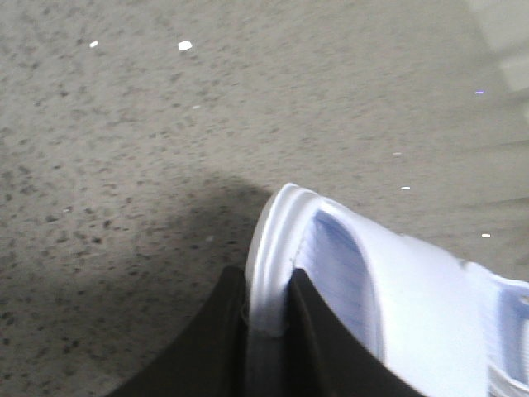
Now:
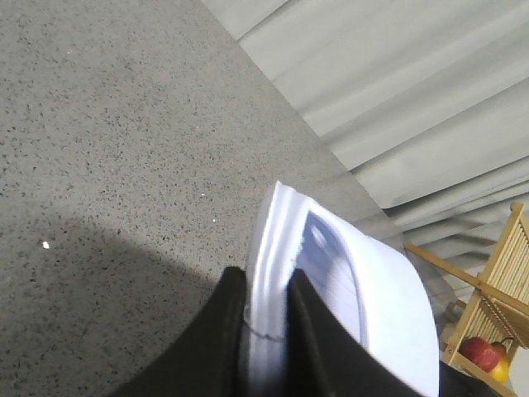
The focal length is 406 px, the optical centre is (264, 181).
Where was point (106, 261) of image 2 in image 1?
hidden
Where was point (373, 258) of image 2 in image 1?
moved
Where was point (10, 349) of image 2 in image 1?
hidden
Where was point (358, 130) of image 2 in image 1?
out of view
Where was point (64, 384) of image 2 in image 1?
hidden
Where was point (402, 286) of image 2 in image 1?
moved
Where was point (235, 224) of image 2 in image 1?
[424, 195]
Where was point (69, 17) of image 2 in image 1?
out of view
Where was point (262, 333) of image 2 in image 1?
moved
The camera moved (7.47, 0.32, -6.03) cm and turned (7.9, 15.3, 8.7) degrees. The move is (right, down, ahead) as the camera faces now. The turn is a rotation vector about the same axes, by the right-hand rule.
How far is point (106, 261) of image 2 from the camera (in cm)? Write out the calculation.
Match in image 1: hidden, so can't triangulate
Depth by eye ≈ 27.6 cm
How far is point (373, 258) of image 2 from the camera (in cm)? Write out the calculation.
Match in image 1: it moved, so can't triangulate
Depth by eye ≈ 13.6 cm
